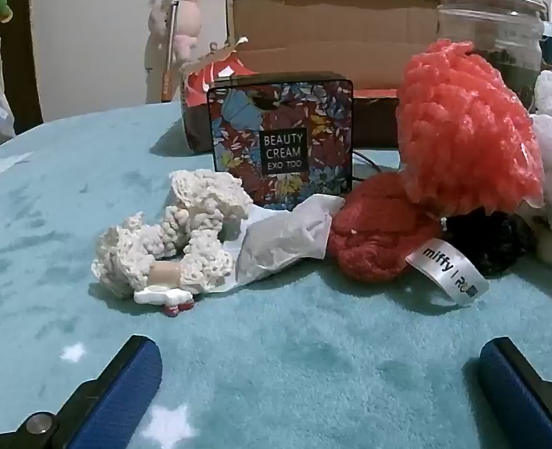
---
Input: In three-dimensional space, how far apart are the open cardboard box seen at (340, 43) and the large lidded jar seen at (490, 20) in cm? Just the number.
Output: 36.7
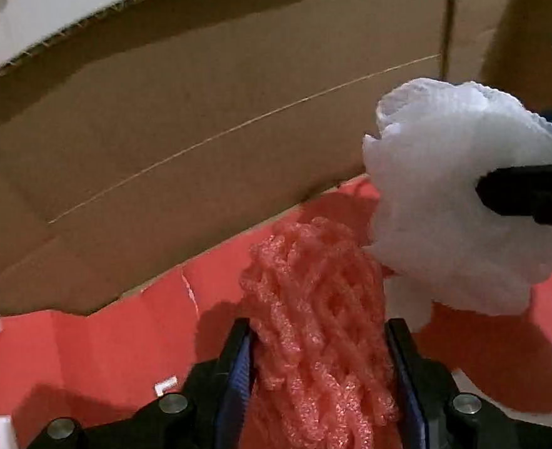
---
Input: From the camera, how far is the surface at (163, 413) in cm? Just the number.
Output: 7.1
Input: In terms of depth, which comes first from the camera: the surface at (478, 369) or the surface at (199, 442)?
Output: surface at (199, 442)
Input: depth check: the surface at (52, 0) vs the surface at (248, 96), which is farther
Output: surface at (52, 0)
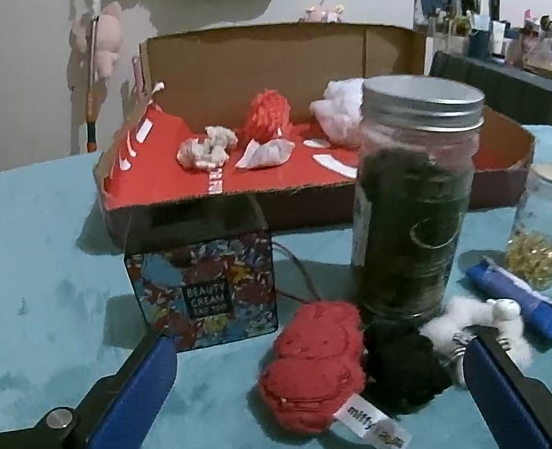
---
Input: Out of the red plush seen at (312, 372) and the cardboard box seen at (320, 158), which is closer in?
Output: red plush
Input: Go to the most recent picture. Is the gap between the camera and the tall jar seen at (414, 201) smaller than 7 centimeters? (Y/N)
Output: N.
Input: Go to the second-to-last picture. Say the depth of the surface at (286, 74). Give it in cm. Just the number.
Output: 15.4
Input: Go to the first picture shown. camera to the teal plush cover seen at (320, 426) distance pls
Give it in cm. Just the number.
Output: 9.0
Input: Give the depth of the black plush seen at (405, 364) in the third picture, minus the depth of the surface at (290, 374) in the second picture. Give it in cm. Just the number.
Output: 6.1
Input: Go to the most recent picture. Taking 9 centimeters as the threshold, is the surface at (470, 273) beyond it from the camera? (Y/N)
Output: Y.
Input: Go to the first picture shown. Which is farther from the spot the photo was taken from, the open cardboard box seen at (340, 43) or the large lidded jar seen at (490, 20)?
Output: open cardboard box
